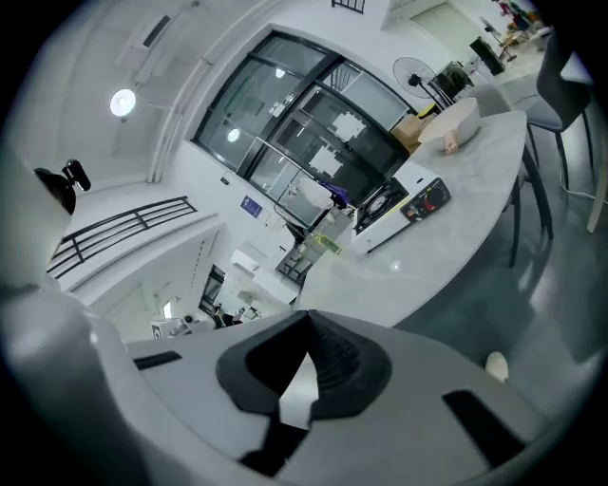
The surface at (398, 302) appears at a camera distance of 0.27 m.
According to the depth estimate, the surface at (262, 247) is 3.23 m from the camera.
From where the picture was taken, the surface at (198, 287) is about 4.14 m away.
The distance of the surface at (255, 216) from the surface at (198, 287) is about 3.62 m.
